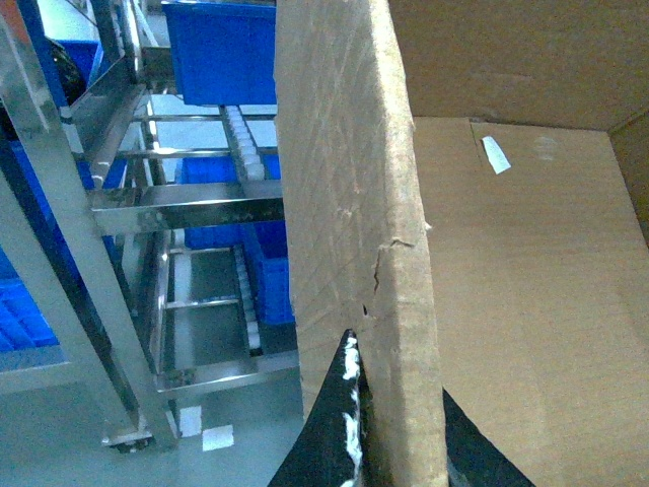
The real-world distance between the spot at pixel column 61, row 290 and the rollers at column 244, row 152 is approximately 12.4 in.
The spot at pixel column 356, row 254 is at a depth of 3.5 in.
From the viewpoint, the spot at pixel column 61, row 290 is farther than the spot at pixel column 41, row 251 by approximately 3.1 in.
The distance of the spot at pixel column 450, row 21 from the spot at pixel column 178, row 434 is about 37.5 in.
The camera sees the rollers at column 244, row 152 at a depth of 25.3 in.
